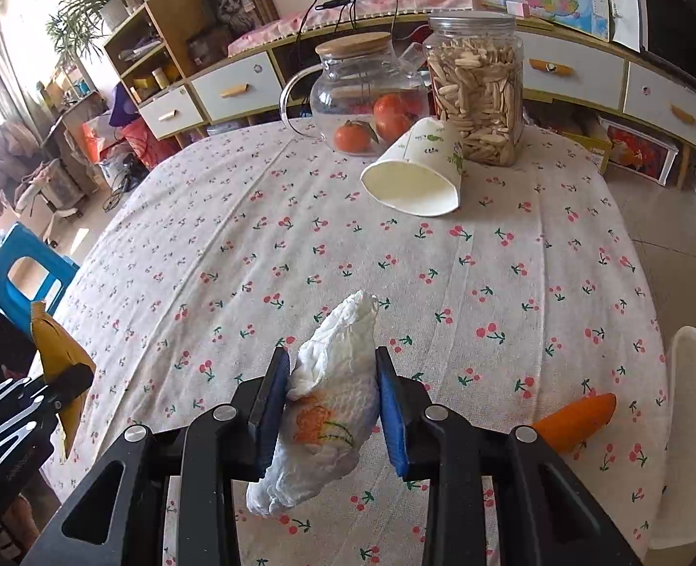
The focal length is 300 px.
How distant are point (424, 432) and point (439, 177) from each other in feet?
0.590

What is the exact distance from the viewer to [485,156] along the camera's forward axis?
0.257 metres

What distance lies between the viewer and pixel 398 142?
233 mm

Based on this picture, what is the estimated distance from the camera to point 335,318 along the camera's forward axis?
0.115 meters

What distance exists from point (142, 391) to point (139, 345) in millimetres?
51

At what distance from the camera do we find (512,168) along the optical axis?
0.252 m

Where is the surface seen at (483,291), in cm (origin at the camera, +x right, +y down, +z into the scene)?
(9.2, 0.6, 19.1)

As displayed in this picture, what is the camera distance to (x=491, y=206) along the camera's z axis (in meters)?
0.230

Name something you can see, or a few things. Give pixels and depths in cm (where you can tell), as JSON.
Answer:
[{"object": "glass teapot", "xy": [362, 94]}, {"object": "orange scrap", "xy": [578, 418]}, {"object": "tipped paper cup", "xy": [417, 178], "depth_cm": 21.6}, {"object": "crumpled white tissue", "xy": [327, 404], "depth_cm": 9.2}]

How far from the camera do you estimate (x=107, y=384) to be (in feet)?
0.702

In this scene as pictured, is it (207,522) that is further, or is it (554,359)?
(554,359)

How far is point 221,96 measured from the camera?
86.7 centimetres

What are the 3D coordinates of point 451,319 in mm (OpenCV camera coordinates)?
(66, 23, 186)

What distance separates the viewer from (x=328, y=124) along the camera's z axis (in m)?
0.306

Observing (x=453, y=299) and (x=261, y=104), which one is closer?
(x=453, y=299)

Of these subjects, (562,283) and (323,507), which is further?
(562,283)

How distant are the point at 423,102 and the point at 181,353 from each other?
343 mm

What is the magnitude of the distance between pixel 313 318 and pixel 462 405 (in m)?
0.116
